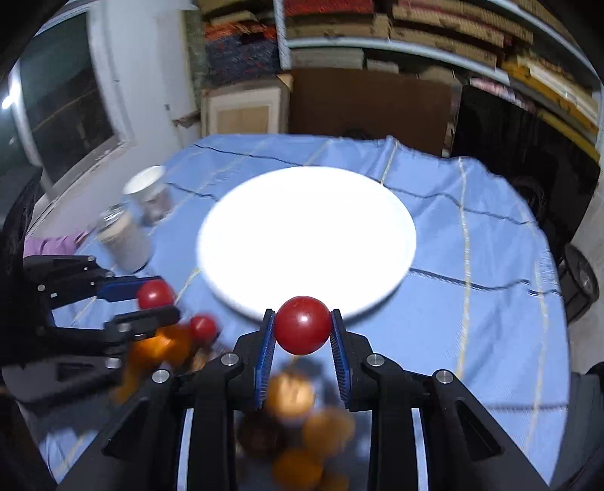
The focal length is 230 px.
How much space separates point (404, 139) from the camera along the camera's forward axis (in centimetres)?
98.0

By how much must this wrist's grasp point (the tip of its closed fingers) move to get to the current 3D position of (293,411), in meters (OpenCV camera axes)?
(-0.009, 0.080, 0.018)

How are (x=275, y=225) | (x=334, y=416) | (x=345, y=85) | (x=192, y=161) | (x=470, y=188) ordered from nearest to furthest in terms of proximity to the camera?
(x=334, y=416) < (x=275, y=225) < (x=470, y=188) < (x=192, y=161) < (x=345, y=85)

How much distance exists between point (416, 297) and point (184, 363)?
0.248 m

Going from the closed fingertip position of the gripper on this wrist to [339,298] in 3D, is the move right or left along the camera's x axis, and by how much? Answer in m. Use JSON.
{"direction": "right", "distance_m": 0.034}

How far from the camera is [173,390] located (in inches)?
2.24

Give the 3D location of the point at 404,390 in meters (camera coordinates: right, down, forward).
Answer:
(0.030, 0.040, 0.057)

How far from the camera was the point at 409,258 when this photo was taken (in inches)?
8.61

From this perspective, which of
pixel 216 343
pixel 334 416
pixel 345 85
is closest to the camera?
pixel 334 416

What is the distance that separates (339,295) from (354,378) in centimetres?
16.2

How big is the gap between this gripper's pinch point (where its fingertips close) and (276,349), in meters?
0.095

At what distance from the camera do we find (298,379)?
0.160m

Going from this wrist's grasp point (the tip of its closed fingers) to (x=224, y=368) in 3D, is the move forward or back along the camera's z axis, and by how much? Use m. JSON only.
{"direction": "back", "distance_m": 0.060}

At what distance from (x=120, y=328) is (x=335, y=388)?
0.174 metres

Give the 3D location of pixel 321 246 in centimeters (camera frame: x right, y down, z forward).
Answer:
(2.1, -1.3, 27.7)

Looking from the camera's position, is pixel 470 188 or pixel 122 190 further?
pixel 122 190

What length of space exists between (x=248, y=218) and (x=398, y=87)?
103.7 centimetres

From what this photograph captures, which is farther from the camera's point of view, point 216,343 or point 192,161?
point 192,161

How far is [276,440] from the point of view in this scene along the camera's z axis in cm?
13.6

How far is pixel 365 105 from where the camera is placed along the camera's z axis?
3.093 ft

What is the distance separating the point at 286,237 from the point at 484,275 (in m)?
0.266

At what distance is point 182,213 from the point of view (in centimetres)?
35.6

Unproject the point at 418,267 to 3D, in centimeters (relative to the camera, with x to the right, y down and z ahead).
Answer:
(13.7, 1.3, 25.3)

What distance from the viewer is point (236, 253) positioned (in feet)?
0.912

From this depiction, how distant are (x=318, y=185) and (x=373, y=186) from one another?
83mm

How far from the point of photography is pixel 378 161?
1.313 ft

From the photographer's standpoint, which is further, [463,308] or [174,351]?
[463,308]
